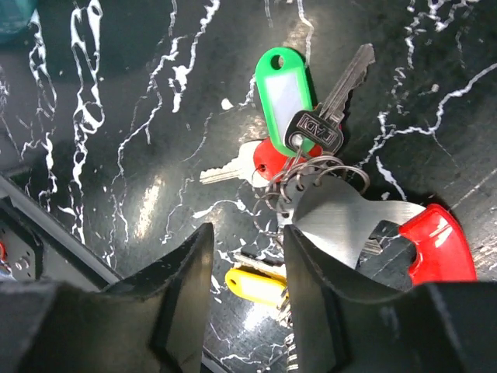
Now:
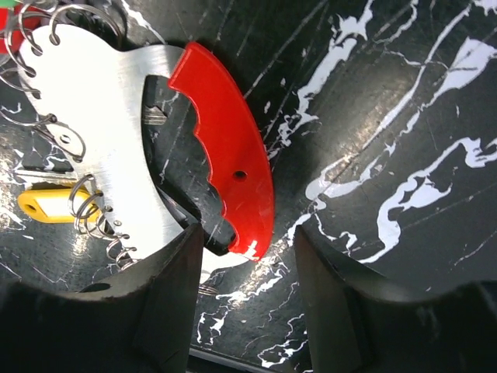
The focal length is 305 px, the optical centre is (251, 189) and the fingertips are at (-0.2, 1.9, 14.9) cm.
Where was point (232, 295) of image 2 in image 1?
out of view
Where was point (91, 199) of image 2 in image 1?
[285, 292]
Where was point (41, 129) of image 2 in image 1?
[276, 236]
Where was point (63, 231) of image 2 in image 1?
[247, 306]
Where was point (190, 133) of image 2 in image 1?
[399, 266]
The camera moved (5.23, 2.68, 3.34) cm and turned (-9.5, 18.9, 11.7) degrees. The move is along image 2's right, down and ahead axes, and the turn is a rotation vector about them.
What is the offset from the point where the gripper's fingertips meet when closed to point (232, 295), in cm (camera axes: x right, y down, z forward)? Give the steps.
Match in image 1: out of view, so can't triangulate
Estimated depth: about 20.6 cm
Right of the camera = (x - centre x) * depth / focal length = (232 - 251) * 20.6 / 305 = -1.3 cm
Down from the camera = (y - centre y) * depth / focal length = (295 - 189) * 20.6 / 305 = 7.2 cm
From the fingertips = (right, down, depth) - fingertips = (-1.3, 7.2, 20.6) - (-0.2, 1.9, 14.9) = (-1.1, 5.3, 5.7) cm
Would the fingertips close on that exact spot? no
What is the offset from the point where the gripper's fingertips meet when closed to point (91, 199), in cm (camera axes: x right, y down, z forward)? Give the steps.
Match in image 1: (285, 292)
Lens distortion: small
Corrected for the turn = (285, 292) rotated by (9.5, -18.9, -11.7) degrees = (199, 240)
Disparity in x = 199 - 91 = 108 px
Pixels from centre = 199 - 251 = -52 px
Depth = (focal length * move right - pixels from centre * move ahead) / disparity = (305 * 5.23 - (-52) * 3.34) / 108 = (1595.15 - (-173.68)) / 108 = 1768.83 / 108 = 16.4 cm
Right of the camera = (x - centre x) * depth / focal length = (91 - 251) * 16.4 / 305 = -8.6 cm
Down from the camera = (y - centre y) * depth / focal length = (199 - 189) * 16.4 / 305 = 0.5 cm
From the fingertips = (right, down, depth) - fingertips = (-8.6, 0.5, 16.4) - (-0.2, 1.9, 14.9) = (-8.4, -1.4, 1.5) cm
Would the fingertips close on that exact spot? no
